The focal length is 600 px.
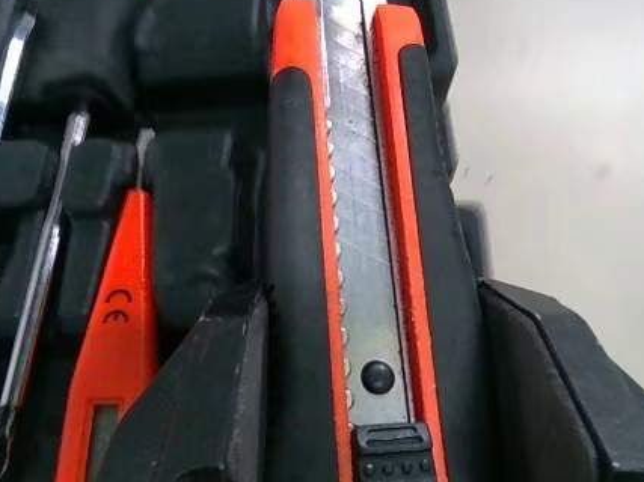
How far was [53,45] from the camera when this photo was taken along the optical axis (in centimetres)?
15.3

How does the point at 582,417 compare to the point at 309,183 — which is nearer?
the point at 582,417

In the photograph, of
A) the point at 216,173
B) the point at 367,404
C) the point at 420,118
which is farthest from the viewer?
the point at 216,173

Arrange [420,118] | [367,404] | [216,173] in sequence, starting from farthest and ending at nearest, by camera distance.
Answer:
1. [216,173]
2. [420,118]
3. [367,404]

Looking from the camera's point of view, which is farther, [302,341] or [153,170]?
[153,170]

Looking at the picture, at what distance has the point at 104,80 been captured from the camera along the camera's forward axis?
148 millimetres

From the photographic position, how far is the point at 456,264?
0.092 meters

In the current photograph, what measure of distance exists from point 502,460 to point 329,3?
0.301ft

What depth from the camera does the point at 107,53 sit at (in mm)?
151

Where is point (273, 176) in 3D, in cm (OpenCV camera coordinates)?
(-0.8, -1.1, 10.2)

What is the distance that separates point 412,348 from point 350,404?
0.040 ft

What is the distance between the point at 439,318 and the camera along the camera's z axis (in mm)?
87

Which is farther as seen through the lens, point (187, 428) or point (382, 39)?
point (382, 39)

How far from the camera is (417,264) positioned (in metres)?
0.091

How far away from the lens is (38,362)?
12.3cm

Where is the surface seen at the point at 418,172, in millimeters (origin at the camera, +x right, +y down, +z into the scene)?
(16, -11, 100)

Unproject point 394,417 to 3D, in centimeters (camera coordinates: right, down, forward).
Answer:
(1.0, 2.5, 8.3)

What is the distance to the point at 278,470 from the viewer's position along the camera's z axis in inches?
2.94

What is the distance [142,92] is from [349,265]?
8.7 cm

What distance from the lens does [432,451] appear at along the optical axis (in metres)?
0.077

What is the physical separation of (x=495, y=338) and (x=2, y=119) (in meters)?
0.130

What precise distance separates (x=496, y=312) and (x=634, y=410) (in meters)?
0.026

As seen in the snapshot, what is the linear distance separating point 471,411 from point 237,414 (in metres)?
0.036
